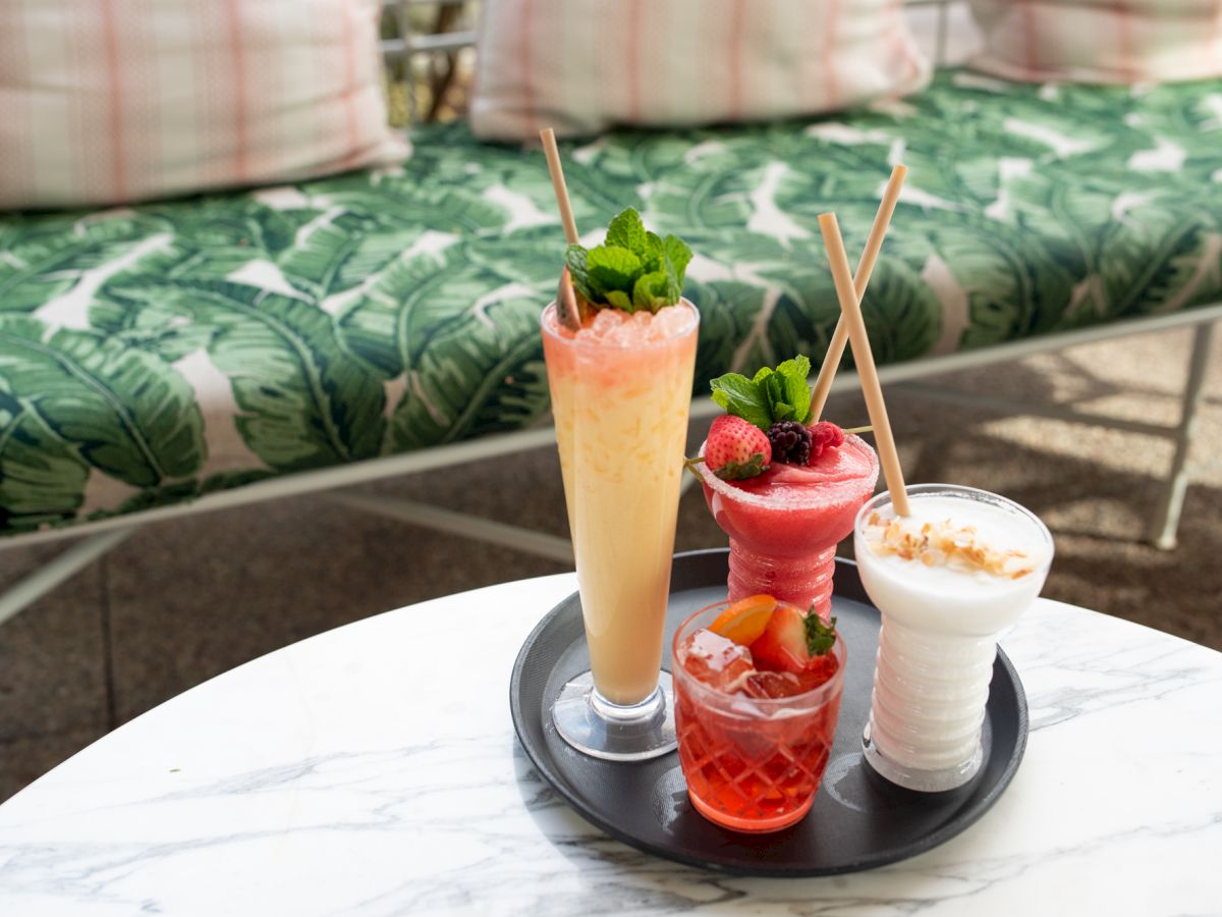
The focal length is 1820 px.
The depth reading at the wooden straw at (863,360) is 0.89 m.
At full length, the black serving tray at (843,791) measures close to 0.26 m.
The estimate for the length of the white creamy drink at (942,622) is 0.16 m.
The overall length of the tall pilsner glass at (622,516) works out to 0.23 m.
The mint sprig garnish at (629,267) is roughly 0.06 m across.
